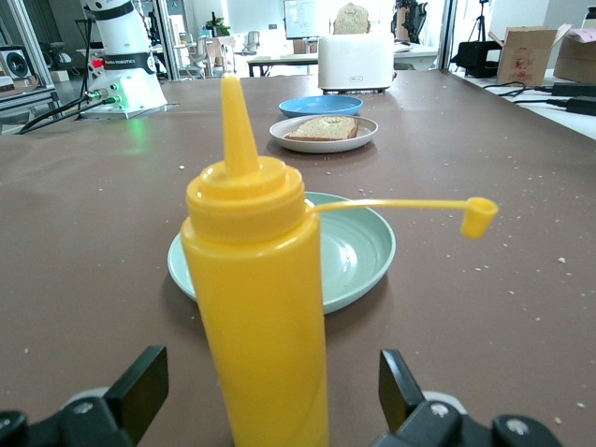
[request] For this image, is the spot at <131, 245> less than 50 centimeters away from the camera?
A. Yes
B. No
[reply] A
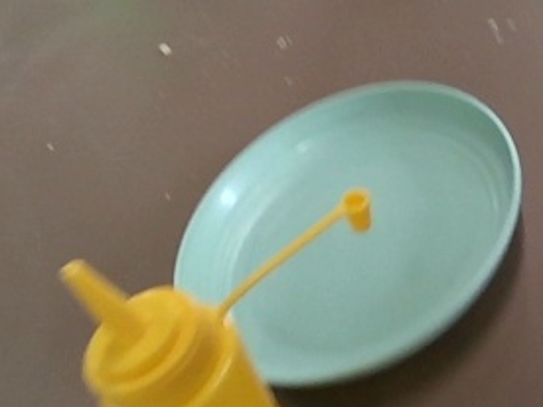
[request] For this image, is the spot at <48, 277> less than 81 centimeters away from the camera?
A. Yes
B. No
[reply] A
